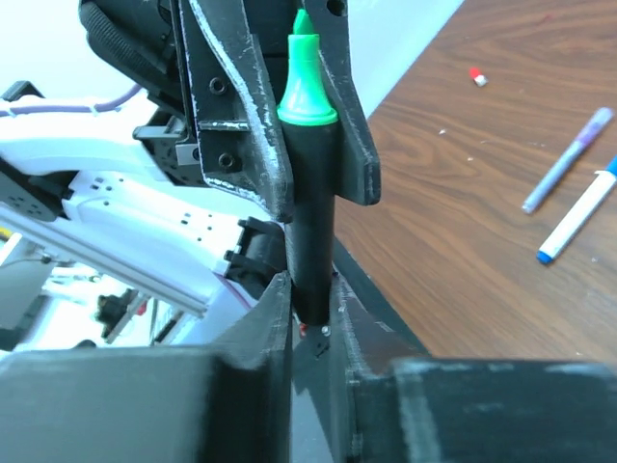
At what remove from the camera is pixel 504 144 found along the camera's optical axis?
43.6 cm

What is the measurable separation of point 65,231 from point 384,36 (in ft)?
2.21

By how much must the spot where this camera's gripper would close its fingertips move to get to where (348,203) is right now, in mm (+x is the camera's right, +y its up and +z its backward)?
(54, 74, -475)

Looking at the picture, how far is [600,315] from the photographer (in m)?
0.28

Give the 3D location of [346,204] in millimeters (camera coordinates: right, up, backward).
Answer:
(50, 53, -627)

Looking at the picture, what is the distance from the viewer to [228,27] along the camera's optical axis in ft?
0.40

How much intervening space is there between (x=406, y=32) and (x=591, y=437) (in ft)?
2.65

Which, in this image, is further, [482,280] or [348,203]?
[348,203]

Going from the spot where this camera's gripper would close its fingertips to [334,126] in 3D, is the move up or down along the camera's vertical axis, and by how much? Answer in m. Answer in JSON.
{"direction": "up", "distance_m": 0.048}

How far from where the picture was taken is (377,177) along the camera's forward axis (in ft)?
0.33

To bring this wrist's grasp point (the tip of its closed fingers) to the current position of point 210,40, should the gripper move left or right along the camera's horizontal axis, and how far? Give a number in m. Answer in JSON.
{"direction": "left", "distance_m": 0.033}

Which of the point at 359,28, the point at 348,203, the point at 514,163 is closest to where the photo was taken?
the point at 514,163

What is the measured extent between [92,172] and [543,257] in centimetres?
46.3

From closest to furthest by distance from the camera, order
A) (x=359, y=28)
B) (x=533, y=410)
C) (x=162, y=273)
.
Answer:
(x=533, y=410) → (x=359, y=28) → (x=162, y=273)

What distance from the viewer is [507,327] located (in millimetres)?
327

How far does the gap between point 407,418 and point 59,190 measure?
46.2 cm

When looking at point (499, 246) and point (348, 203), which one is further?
point (348, 203)

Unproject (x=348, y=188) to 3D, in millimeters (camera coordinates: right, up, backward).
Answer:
(9, 14, -106)

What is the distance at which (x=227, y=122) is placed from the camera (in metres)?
0.14

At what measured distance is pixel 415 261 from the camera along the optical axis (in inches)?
17.63

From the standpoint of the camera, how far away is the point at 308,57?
99mm

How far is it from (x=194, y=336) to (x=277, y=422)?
78.4 centimetres

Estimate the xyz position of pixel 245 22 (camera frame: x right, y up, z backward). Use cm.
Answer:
(-2.4, 7.1, -12.5)

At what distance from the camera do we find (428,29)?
713mm

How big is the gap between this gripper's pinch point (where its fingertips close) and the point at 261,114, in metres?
0.07

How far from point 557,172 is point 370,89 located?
0.46 m
